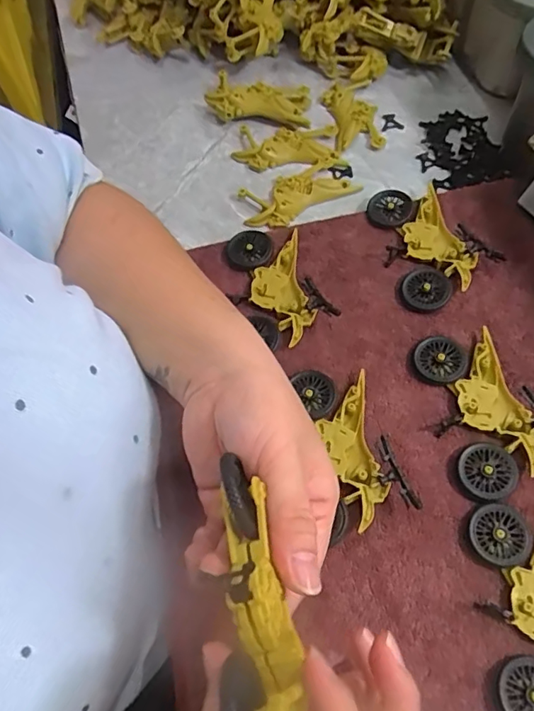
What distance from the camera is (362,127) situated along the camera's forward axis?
49.9 cm

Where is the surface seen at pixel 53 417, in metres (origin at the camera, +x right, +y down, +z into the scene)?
(-0.098, 0.029, 0.239)

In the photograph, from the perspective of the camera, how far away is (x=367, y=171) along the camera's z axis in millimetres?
483

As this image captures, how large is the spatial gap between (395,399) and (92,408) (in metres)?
0.21

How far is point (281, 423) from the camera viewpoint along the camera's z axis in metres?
0.24

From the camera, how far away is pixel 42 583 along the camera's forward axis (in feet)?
0.73

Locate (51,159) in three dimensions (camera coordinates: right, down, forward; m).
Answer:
(-0.140, -0.127, 0.337)

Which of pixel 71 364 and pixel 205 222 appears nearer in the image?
pixel 71 364

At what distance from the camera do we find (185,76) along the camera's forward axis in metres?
0.56

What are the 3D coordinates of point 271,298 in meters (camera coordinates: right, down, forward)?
(0.004, -0.045, 0.408)

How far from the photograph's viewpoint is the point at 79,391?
0.26m

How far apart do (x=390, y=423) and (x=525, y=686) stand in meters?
0.17

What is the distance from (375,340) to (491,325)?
0.09 m

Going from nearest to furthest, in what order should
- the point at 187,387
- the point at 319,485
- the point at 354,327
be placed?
the point at 319,485 < the point at 187,387 < the point at 354,327

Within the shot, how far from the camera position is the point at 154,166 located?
0.50m

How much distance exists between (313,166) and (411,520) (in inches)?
12.68

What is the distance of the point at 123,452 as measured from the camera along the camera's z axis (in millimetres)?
273

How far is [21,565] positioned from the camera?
0.22 meters

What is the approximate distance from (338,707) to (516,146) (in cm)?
47.2

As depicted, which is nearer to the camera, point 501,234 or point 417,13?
point 501,234

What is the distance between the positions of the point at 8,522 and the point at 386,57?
0.54 m

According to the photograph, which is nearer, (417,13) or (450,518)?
(450,518)

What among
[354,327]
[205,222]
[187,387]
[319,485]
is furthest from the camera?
[205,222]
